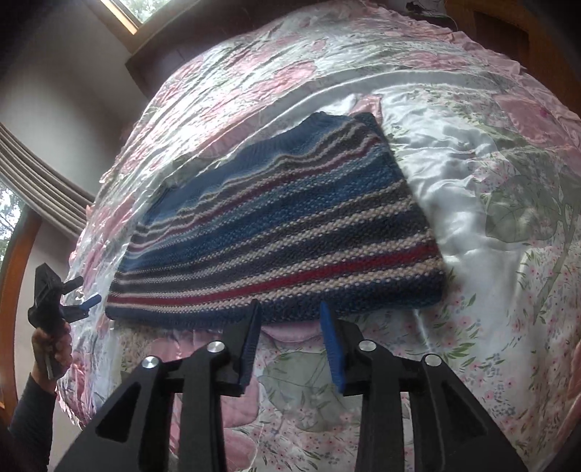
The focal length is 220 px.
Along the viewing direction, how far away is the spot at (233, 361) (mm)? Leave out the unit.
68

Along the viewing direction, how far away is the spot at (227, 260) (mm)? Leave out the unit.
222

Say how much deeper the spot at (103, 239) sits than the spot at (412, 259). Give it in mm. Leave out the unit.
391

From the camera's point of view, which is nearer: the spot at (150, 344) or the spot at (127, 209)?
spot at (150, 344)

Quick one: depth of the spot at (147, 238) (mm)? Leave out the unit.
370

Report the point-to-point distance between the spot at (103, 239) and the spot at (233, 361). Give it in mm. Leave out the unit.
735

